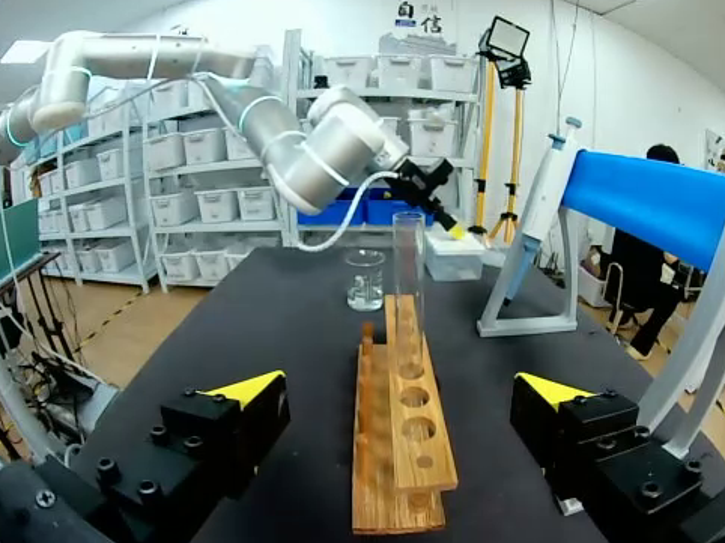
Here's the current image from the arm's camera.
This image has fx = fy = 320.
Q: distance from camera to the spot at pixel <265, 14>?
[A] 3.88 metres
[B] 1.87 metres
A: [B] 1.87 metres
Q: Tell me the distance between the camera and the rack near <403, 433>.
[A] 0.18 metres
[B] 0.26 metres
[C] 0.13 metres
A: [A] 0.18 metres
Q: Give the depth of the tube near <409, 257> relative to the camera.
[A] 0.31 metres
[B] 0.20 metres
A: [B] 0.20 metres
Q: From the camera, how far is the spot at pixel <256, 322>?
[A] 0.48 metres
[B] 0.92 metres
A: [A] 0.48 metres
Q: Which one is farther, camera-wise: the spot at pixel <498, 143> or the spot at pixel <445, 81>?
[A] the spot at pixel <445, 81>
[B] the spot at pixel <498, 143>
A: [B] the spot at pixel <498, 143>
Q: How long would a straight line from the rack near <403, 433> to the tube near <409, 257> be?
[A] 0.11 metres
[B] 0.06 metres
A: [A] 0.11 metres
Q: What's nearer the camera in this picture, the spot at pixel <334, 71> or the spot at pixel <497, 184>?
[A] the spot at pixel <334, 71>
[B] the spot at pixel <497, 184>
A: [A] the spot at pixel <334, 71>
Q: Quick one: depth of the spot at pixel <503, 488>?
[A] 0.02 metres
[B] 0.20 metres
[C] 0.10 metres
[D] 0.05 metres
A: [B] 0.20 metres
